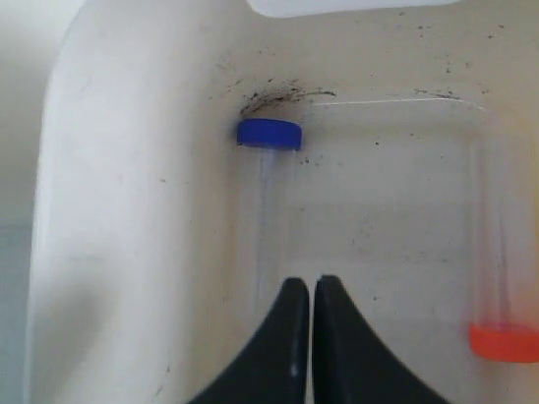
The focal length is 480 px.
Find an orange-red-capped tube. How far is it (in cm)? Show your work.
Position in the image: (509, 342)
Opposite edges: (509, 136), (509, 362)
Apparent size = 362 − 136 = 226 px
Actual size ≈ 10.9 cm
Depth = focal length × actual size / apparent size = 480 × 10.9 / 226 = 23.2 cm
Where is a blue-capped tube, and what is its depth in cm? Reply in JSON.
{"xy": [268, 134], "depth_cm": 24.9}
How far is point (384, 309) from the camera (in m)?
0.254
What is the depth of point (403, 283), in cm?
25.3
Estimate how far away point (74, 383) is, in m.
0.155
